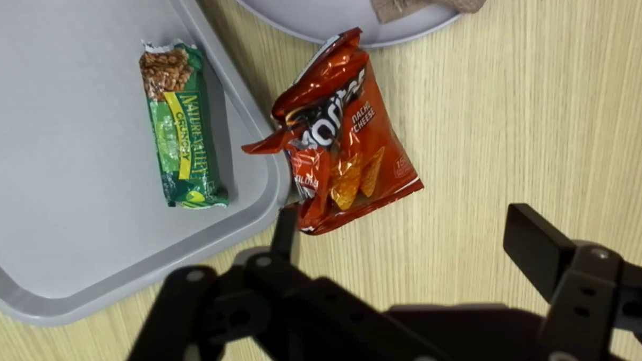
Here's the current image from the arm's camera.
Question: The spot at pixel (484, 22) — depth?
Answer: About 28.6 centimetres.

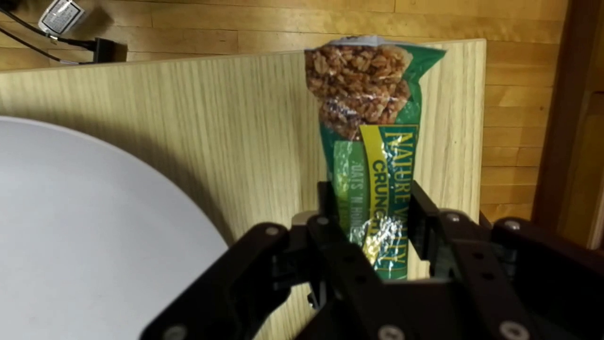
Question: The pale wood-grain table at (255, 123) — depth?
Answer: About 20.5 centimetres.

